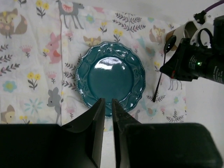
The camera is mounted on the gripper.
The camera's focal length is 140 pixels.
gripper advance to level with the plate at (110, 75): 18 cm
